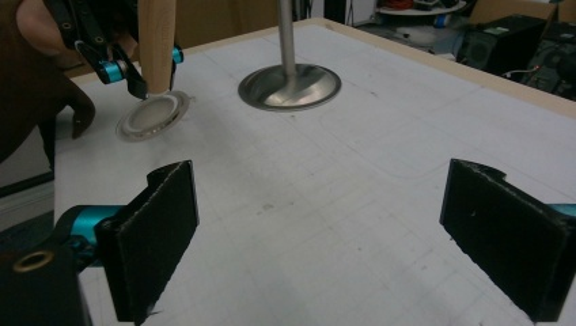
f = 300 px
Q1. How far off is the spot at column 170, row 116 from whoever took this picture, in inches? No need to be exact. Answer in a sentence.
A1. From the viewpoint of this photo, the spot at column 170, row 116 is 13 inches away.

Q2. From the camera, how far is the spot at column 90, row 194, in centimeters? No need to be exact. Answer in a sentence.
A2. The spot at column 90, row 194 has a depth from the camera of 28 centimeters.

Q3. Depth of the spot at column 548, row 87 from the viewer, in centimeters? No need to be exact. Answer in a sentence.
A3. From the lens, the spot at column 548, row 87 is about 135 centimeters away.

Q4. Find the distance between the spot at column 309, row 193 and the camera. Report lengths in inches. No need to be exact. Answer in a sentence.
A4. The range from the camera to the spot at column 309, row 193 is 10 inches.

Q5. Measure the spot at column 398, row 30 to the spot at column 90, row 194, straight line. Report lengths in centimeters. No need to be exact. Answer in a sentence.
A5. The Euclidean distance from the spot at column 398, row 30 to the spot at column 90, row 194 measures 284 centimeters.

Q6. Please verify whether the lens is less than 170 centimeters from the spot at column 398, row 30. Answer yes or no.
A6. no

